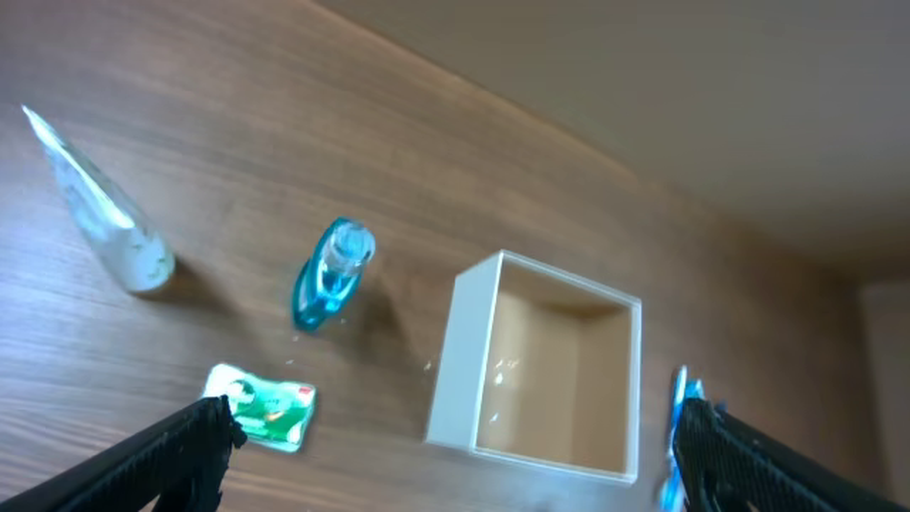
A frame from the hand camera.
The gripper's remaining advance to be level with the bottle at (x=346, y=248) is 21 cm.
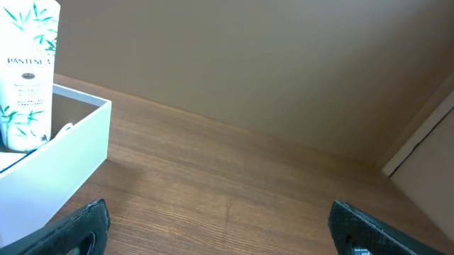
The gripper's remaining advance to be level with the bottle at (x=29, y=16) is 20 cm.
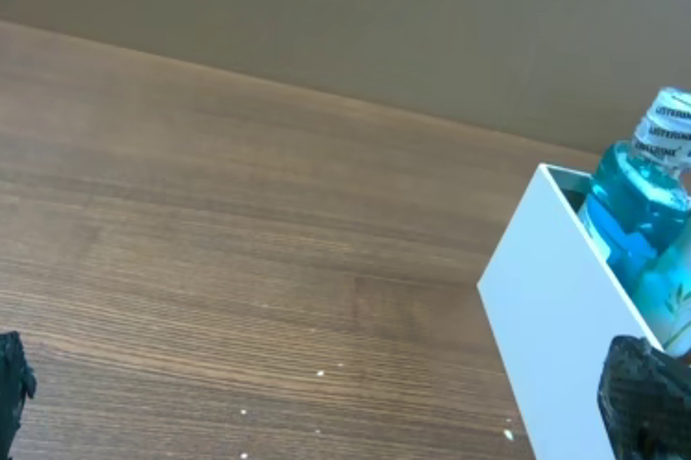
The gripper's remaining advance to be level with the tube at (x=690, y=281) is 18 cm.
